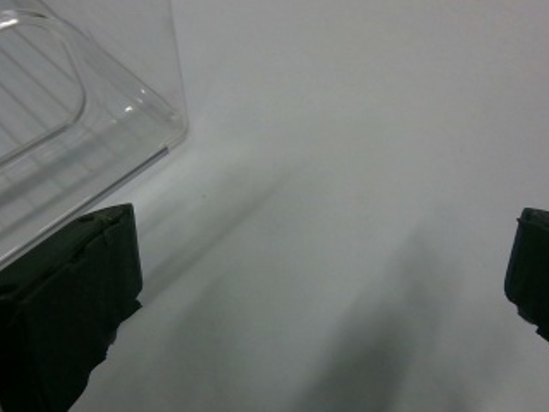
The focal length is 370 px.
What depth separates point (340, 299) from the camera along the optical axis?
123mm

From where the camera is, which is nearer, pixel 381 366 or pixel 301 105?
pixel 381 366

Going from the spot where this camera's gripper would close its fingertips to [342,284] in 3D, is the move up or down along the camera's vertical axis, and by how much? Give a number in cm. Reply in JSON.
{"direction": "down", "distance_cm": 2.5}

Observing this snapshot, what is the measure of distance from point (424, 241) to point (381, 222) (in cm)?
1.7

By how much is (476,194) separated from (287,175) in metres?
0.078

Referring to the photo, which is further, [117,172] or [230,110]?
[230,110]

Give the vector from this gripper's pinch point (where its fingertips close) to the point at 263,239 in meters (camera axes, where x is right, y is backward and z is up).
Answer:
(-0.018, -0.020, -0.010)

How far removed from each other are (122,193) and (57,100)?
0.176 feet

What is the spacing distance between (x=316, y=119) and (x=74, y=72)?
0.106m

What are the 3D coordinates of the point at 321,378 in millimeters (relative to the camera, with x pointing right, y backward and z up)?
(14, -111, -52)

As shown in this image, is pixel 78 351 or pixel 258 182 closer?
pixel 78 351

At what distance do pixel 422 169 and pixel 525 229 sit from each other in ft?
0.255

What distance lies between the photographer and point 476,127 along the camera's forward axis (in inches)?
6.62

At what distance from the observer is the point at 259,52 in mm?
179

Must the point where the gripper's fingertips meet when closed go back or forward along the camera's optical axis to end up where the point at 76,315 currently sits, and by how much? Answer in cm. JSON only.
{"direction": "back", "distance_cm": 4.4}

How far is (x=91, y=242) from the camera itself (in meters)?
0.072

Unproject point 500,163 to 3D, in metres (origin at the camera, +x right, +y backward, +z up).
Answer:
(0.099, -0.159, 0.018)

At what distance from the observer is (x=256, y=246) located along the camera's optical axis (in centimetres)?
13.0

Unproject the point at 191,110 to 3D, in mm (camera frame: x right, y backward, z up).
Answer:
(-35, -157, 40)

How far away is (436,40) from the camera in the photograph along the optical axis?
19.8 cm

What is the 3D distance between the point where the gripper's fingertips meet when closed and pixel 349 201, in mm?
35

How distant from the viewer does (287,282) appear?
0.409ft

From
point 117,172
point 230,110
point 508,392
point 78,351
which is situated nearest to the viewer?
point 78,351

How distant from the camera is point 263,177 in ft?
0.474

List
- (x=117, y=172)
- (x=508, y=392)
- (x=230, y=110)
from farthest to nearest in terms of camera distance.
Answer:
(x=230, y=110) > (x=117, y=172) > (x=508, y=392)

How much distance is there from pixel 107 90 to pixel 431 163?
14.0 centimetres

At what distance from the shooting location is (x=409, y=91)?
0.176m
